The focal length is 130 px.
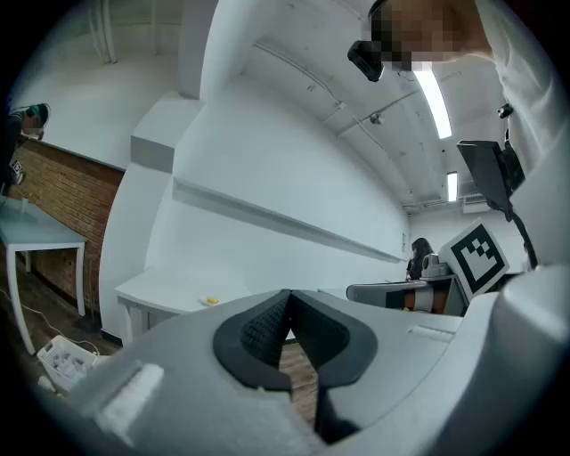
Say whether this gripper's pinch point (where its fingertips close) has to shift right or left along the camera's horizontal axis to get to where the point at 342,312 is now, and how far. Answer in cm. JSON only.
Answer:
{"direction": "right", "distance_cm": 2.6}

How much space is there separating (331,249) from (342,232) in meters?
0.272

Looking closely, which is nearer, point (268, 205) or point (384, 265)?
point (268, 205)

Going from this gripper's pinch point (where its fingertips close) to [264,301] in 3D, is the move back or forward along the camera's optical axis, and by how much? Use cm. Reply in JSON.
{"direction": "back", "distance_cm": 2.3}

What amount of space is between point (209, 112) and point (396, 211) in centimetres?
427.7

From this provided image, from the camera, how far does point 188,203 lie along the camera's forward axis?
0.978 metres

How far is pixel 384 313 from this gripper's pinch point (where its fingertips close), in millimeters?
70

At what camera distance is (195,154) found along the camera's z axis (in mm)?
882

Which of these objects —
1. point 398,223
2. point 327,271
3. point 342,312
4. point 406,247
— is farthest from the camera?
point 406,247

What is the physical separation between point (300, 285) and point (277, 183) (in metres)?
1.136

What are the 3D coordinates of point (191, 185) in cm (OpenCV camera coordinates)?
(-76.2, -32.7, 93.4)

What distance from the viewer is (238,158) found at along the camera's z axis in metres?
1.064

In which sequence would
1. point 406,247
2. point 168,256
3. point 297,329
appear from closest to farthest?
point 297,329
point 168,256
point 406,247

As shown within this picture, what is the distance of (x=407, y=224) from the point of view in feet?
11.677

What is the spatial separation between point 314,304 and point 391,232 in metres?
3.566

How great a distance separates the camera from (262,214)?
1307mm

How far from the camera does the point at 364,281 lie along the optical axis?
215.9 cm

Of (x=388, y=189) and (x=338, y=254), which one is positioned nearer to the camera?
(x=338, y=254)

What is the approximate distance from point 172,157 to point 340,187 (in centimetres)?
185.6

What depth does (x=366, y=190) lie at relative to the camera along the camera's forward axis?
2.156 m

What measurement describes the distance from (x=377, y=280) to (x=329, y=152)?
104.03 inches

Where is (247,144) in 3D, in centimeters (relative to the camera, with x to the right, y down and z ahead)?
(-36.3, -75.6, 111.1)

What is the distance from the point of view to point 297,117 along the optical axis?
1480 mm

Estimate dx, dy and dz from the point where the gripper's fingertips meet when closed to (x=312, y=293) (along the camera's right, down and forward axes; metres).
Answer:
(0.012, -0.001, -0.012)

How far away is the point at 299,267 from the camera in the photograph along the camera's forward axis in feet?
4.847

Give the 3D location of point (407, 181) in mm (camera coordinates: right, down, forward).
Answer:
(2919, -1082, 2505)

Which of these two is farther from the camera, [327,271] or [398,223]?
[398,223]
